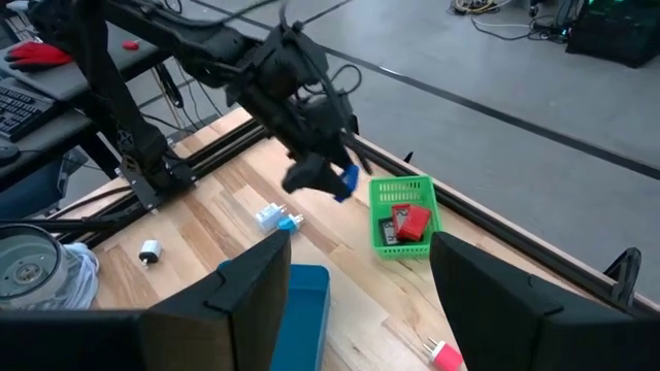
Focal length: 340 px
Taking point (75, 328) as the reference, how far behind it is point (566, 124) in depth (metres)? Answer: 1.98 metres
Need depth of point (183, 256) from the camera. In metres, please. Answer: 0.65 metres
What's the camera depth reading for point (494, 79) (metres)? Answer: 2.42 metres
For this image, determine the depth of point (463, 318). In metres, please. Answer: 0.09 metres
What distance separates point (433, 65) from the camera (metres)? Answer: 2.66 metres
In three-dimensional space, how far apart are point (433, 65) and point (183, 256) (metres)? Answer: 2.55 metres
